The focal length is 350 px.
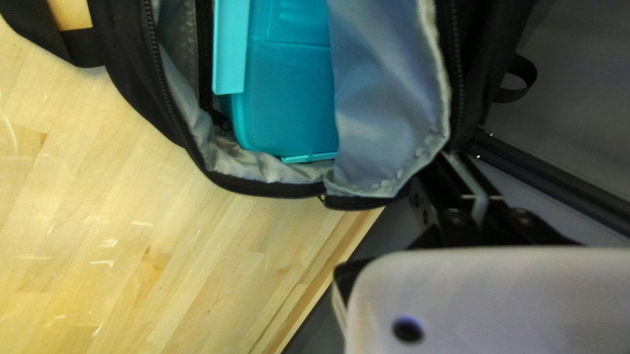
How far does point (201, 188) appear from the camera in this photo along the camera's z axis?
0.339m

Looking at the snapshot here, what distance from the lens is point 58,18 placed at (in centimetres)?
22.2

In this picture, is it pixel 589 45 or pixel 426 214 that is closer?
pixel 426 214

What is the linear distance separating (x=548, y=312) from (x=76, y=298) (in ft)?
1.268

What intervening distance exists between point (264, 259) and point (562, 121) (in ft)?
1.620

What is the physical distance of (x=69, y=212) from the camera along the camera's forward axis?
0.286m

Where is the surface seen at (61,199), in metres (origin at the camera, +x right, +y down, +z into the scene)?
(-0.200, 0.022, 0.278)

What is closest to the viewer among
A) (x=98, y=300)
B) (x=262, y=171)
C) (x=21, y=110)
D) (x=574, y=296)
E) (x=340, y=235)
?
(x=574, y=296)

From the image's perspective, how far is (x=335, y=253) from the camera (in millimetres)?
508

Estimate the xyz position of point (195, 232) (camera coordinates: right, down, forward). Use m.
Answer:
(-0.120, 0.063, 0.362)

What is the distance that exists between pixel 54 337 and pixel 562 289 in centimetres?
42.5

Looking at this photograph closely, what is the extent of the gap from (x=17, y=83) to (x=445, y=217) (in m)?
0.275

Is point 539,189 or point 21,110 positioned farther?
point 539,189

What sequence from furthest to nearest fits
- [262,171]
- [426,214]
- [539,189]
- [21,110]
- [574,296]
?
1. [539,189]
2. [21,110]
3. [262,171]
4. [426,214]
5. [574,296]

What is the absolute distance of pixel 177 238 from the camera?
1.159 ft

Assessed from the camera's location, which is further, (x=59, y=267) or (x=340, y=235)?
(x=340, y=235)

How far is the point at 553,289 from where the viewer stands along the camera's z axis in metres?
0.070

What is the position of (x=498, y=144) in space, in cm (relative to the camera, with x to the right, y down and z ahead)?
(31.7, -4.7, 57.8)

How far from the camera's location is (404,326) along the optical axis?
0.217ft

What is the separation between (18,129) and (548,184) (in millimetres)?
628

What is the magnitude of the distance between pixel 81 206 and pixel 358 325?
298mm

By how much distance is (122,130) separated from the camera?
0.904 ft

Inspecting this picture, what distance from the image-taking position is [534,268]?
75 mm
